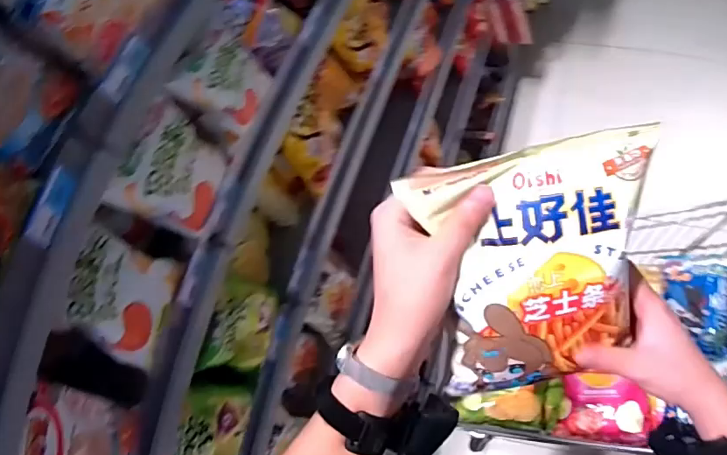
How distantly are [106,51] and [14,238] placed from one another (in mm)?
229

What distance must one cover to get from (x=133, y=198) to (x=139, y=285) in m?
0.11

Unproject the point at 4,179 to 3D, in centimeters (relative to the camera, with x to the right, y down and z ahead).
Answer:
(-41.3, -5.3, 51.0)

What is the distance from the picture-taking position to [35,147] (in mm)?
547

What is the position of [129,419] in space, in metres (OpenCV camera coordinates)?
(-0.312, 0.240, 0.620)

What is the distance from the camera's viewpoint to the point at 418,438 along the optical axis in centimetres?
39.9

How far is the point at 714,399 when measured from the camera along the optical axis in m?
0.34

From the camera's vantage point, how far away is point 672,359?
1.184 feet

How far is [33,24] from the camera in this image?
1.658ft

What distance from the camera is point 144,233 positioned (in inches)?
28.44

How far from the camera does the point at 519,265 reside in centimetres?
34.8

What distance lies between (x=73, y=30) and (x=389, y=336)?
1.528 ft

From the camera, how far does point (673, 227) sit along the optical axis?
0.91 metres

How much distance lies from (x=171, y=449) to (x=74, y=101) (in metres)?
0.46

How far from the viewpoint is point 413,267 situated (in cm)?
36.6

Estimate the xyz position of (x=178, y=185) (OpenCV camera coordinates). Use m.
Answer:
(-0.238, -0.053, 0.659)
